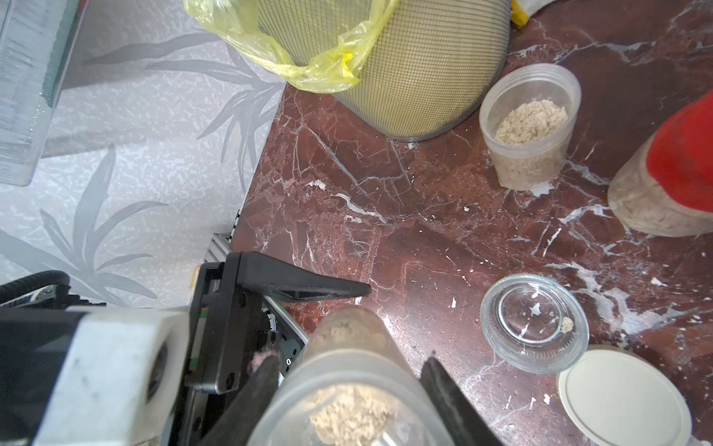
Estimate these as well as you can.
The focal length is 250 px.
**Question:** Find the depth of pixel (54, 383).
[A] 0.062 meters
[B] 0.179 meters
[C] 0.126 meters
[D] 0.089 meters
**Answer:** [A]

**Question:** Could you tell me how far apart pixel (377, 183) and pixel (54, 383) really are?
[A] 0.378 meters
[B] 0.610 meters
[C] 0.234 meters
**Answer:** [A]

**Question:** depth check: pixel (627, 179) vs pixel (377, 183), which is farther
[A] pixel (627, 179)
[B] pixel (377, 183)
**Answer:** [B]

**Question:** Of the two, pixel (472, 269) and pixel (237, 355), which one is farther back?
[A] pixel (237, 355)
[B] pixel (472, 269)
**Answer:** [B]

**Question:** Could you work out the distance between pixel (472, 269) and pixel (627, 179)?
[A] 0.232 meters
[B] 0.342 meters
[C] 0.157 meters
**Answer:** [C]

**Question:** i need the depth for pixel (91, 229)
[A] 0.508 meters
[B] 0.316 meters
**Answer:** [A]

